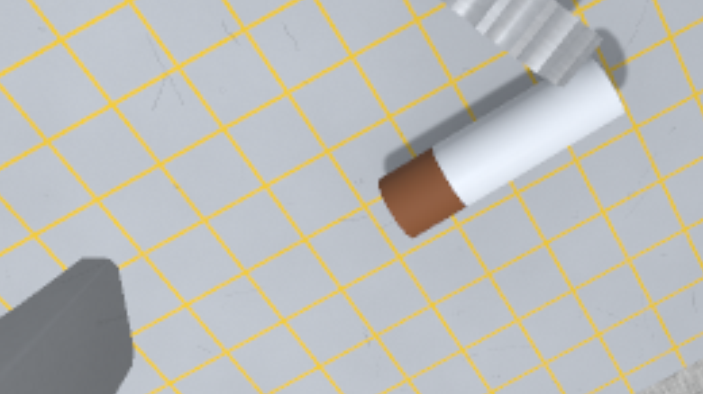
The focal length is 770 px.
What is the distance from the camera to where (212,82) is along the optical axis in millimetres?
200

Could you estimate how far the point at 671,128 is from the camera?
0.205 metres

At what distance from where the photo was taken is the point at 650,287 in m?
0.227

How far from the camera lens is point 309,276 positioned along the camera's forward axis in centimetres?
22.5

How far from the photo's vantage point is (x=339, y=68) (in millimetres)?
198

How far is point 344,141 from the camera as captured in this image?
0.207 m
